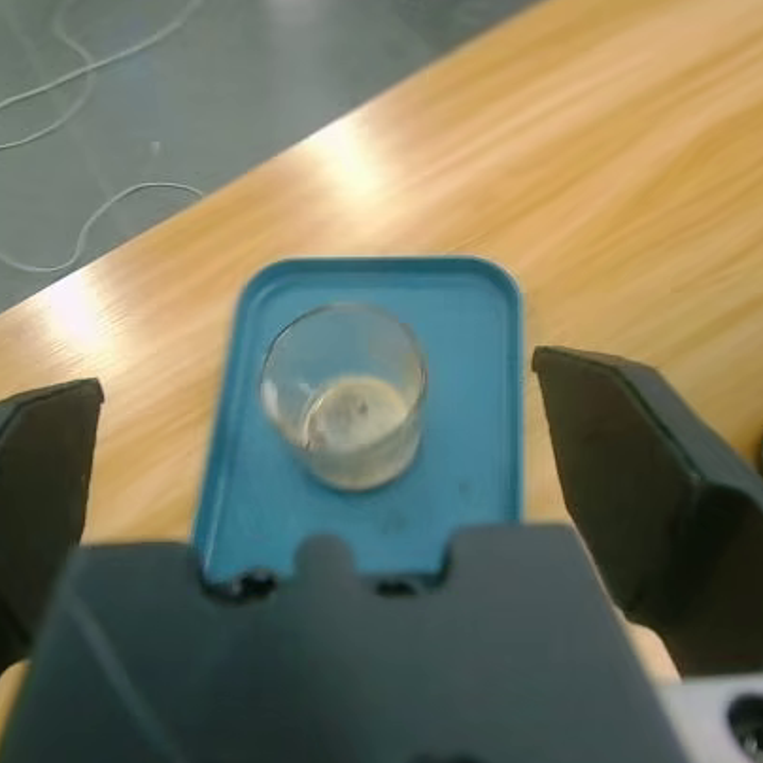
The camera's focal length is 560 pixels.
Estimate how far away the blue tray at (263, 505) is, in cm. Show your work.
Real span: about 16.9 cm
Edge pixels: (216, 420), (520, 416)
Span in pixels = sqrt((520 - 216)^2 + (420 - 416)^2) = 304 px
Distance = focal length * real span / span in pixels = 560 * 16.9 / 304 = 31.1 cm
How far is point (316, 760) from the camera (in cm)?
4.1
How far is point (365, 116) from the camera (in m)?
0.39
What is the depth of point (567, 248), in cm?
33.0
